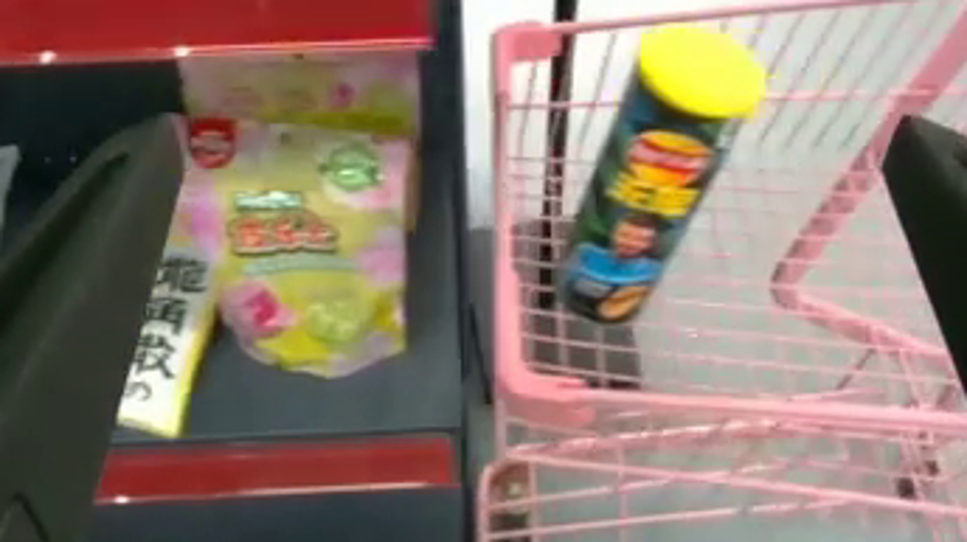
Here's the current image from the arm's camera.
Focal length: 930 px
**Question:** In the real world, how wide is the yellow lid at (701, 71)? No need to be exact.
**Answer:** 0.07 meters.

